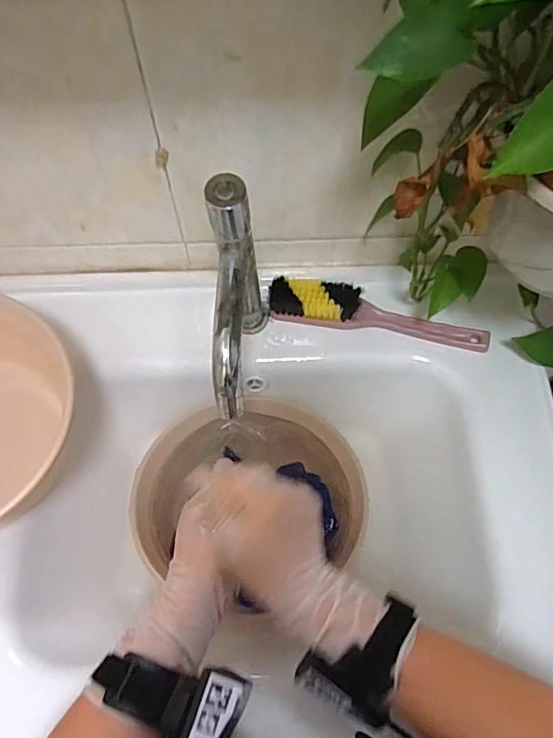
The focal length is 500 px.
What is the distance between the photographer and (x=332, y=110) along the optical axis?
0.43m

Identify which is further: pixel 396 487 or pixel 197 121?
pixel 396 487

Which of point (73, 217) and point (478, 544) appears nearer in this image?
point (478, 544)

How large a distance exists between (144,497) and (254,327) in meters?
0.21

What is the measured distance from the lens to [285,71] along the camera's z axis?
40.4cm

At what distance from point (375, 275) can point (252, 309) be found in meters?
0.15

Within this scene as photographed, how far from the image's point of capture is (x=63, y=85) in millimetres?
407

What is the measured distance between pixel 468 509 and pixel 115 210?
441 millimetres

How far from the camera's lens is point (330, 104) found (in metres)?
0.42

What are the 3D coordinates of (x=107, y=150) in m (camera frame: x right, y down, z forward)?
(-0.137, -0.171, 0.450)

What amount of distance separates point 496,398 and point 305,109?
1.013 feet

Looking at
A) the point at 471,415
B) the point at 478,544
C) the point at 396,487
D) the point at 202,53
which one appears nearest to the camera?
the point at 202,53

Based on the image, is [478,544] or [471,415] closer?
[478,544]

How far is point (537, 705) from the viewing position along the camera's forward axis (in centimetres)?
25.3

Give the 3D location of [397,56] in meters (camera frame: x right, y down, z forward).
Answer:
(0.057, -0.141, 0.264)

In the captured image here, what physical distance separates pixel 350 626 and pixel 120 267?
0.44m

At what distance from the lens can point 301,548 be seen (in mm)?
328

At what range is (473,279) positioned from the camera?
18.98 inches

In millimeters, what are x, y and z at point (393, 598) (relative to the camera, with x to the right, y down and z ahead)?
(82, 161, 325)

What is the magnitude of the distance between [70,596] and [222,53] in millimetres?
463

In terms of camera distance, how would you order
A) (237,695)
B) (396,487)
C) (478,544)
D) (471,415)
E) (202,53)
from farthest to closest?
(396,487)
(471,415)
(478,544)
(202,53)
(237,695)

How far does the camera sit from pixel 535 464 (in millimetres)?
463

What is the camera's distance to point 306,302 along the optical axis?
52.5cm
